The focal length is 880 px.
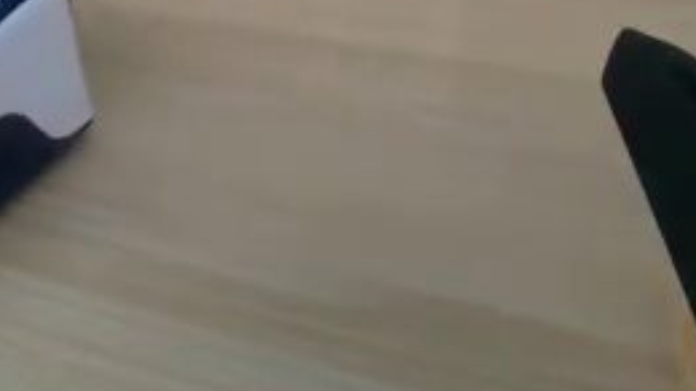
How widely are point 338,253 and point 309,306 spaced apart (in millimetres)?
26

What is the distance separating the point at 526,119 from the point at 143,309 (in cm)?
16.9

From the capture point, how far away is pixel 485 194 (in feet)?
1.051

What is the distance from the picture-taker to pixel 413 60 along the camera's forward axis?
39.1 centimetres

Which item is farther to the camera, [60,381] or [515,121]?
[515,121]

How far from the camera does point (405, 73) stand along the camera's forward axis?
1.255ft

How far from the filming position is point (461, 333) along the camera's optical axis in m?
0.271

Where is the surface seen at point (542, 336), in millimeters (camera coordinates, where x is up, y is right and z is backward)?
(-40, 54, -271)

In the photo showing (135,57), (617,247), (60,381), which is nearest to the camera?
(60,381)

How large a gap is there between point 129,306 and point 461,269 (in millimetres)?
106

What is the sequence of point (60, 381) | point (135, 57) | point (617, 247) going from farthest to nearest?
point (135, 57) > point (617, 247) > point (60, 381)

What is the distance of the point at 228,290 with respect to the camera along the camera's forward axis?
0.280m

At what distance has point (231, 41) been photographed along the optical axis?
0.404 m

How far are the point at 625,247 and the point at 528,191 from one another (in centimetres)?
3.7

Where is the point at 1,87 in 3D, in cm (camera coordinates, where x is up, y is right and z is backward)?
(3.5, -11.5, -27.6)

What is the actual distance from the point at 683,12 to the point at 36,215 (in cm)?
30.0

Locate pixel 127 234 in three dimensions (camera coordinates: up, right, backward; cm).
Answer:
(-1.4, -7.7, -29.9)

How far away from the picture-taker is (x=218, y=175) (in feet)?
1.066

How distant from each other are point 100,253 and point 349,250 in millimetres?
83

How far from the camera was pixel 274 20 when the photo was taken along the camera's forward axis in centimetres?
42.1

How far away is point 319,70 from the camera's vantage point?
385mm

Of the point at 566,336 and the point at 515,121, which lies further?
the point at 515,121

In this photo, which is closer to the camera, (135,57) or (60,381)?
(60,381)
